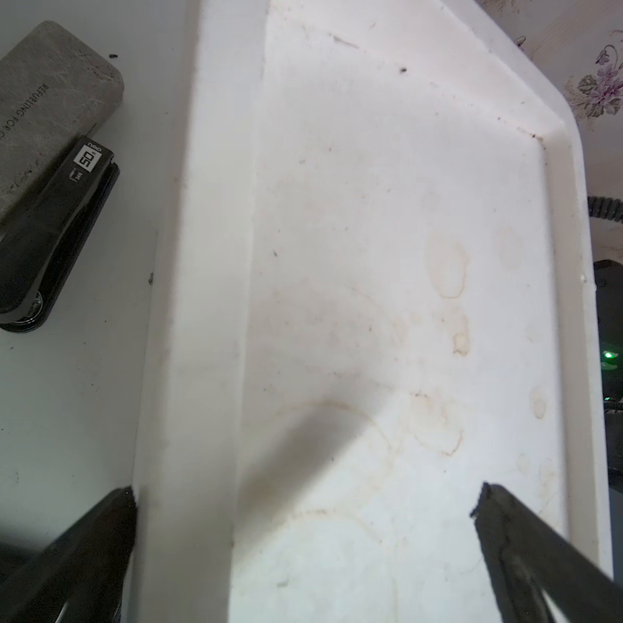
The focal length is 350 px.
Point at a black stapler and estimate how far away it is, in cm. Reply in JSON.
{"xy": [50, 242], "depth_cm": 24.5}
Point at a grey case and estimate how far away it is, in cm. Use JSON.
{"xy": [6, 128], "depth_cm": 25.8}
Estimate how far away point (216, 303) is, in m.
0.086
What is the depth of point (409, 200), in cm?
13.5
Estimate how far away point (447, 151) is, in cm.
14.7
